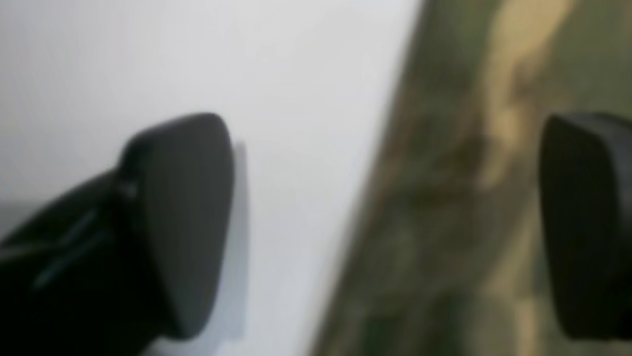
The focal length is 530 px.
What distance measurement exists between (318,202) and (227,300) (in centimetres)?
3.3

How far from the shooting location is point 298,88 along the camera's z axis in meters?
0.137

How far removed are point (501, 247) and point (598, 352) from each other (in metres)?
0.040

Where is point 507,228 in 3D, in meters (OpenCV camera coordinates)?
(0.050, 0.013, 0.131)

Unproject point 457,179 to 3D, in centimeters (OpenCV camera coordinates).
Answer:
(3.7, 0.1, 13.3)

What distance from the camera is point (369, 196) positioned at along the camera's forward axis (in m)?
0.136

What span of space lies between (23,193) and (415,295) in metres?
0.100

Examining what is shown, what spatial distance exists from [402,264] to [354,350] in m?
0.025

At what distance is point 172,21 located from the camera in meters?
0.140

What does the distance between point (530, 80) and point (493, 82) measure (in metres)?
0.010

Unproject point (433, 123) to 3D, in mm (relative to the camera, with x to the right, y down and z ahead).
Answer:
(31, -14, 135)

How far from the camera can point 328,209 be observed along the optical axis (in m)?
0.136

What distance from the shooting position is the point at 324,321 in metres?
0.136

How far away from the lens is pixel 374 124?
0.136 m

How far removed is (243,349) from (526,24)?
0.368ft

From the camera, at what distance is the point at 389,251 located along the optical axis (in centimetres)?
13.5

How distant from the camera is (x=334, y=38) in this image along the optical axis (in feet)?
0.450

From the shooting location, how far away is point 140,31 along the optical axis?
140 millimetres
